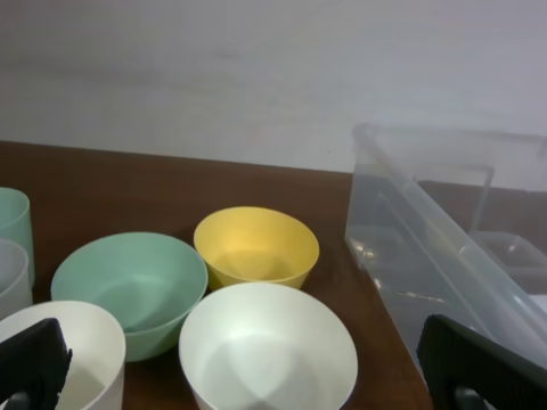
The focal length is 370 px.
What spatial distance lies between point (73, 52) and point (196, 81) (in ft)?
0.609

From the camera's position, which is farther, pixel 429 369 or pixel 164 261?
pixel 164 261

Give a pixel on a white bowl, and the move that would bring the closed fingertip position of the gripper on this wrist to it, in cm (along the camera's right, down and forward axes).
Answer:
(269, 353), offset (0.4, 8.2, 19.4)

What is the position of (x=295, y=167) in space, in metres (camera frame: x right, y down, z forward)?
(0.036, -0.063, 0.630)

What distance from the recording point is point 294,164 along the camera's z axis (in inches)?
24.82

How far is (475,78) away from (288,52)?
286mm

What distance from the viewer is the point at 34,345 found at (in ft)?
0.256

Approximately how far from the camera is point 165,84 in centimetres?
55.6

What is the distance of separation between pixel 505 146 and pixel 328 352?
34.2 centimetres

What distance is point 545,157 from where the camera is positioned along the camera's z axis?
0.461m

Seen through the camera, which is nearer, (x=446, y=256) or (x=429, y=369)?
(x=429, y=369)

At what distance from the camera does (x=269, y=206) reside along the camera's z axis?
50.7 cm

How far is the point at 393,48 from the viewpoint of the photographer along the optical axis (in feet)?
1.801

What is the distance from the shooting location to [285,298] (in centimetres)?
29.4

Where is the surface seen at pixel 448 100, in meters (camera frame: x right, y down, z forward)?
(0.270, -0.162, 0.591)

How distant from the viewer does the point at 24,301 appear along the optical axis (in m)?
0.223

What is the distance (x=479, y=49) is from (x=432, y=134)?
228 mm

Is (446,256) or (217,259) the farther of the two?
(217,259)
